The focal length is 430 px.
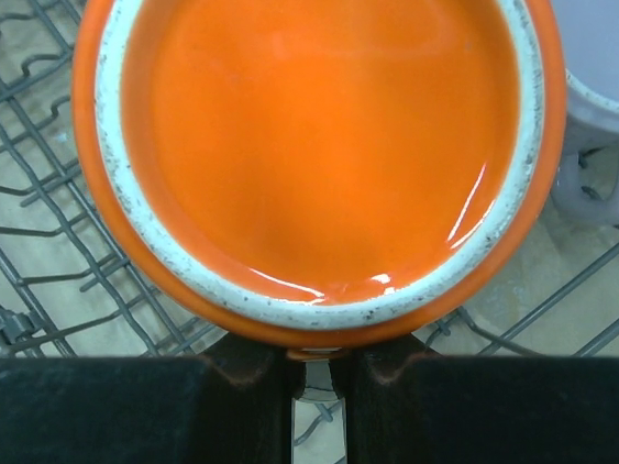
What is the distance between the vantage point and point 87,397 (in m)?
0.034

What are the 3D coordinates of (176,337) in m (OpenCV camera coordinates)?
(-0.077, 0.061, 0.251)

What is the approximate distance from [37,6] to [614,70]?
309mm

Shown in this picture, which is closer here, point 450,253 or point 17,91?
point 450,253

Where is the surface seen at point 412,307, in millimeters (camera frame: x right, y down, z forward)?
(19, 14, 78)

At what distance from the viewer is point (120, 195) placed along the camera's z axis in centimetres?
7.5

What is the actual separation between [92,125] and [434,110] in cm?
6.1

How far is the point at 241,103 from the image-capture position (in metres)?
0.081

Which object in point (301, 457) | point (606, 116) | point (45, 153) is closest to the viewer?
point (301, 457)

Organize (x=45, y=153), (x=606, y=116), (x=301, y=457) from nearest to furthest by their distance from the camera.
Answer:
(x=301, y=457)
(x=606, y=116)
(x=45, y=153)

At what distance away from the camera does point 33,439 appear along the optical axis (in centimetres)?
3.2

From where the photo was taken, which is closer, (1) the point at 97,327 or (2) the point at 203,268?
(2) the point at 203,268

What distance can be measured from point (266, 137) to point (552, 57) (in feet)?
0.170

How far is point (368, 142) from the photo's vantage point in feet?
0.267

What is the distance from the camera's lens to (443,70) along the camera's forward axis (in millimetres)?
79

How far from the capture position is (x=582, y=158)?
259 mm

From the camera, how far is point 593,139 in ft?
0.618

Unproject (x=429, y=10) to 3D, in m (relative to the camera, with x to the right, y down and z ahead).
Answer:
(0.022, -0.040, 0.077)

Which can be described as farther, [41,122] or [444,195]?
[41,122]

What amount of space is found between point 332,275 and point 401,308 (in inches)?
0.55

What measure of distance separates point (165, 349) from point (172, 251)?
19.7cm

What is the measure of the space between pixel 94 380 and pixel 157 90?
0.058 meters

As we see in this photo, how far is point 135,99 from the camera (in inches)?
2.98
